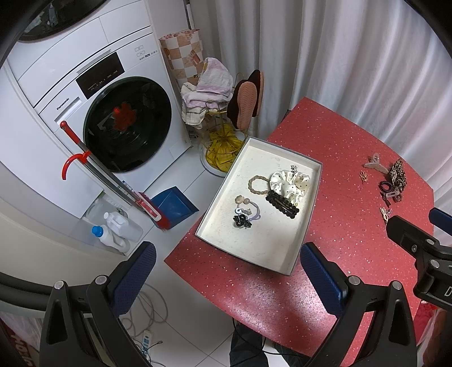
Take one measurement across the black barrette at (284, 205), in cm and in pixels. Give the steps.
Physical size ≈ 8.0 cm
Edge pixels: (268, 193), (296, 214)
Size in pixels = √((296 − 268)² + (214 − 193)²) = 35 px
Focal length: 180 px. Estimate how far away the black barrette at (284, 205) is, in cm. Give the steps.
Depth = focal length × physical size / size in pixels = 180 × 8.0 / 35 = 41.1 cm
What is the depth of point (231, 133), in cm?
115.1
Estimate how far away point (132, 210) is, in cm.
105.1
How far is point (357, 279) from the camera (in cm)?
6.1
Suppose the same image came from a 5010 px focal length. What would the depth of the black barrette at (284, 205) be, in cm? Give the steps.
Depth = focal length × physical size / size in pixels = 5010 × 8.0 / 35 = 1145.1 cm
